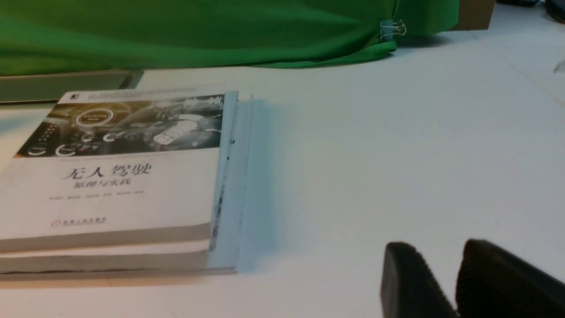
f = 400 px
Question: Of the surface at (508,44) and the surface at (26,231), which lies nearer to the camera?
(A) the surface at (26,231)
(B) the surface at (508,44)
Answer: A

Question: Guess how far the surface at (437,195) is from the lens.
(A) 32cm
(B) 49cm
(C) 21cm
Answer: A

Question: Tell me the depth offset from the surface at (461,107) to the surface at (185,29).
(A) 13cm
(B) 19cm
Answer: A

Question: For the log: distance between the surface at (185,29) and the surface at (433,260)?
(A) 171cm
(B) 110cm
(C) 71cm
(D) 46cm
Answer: D

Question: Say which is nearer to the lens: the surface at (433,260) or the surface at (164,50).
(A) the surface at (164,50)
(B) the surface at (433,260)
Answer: B

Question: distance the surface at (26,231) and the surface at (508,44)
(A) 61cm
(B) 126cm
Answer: A

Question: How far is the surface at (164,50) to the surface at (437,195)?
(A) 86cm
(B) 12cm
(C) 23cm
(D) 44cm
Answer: D

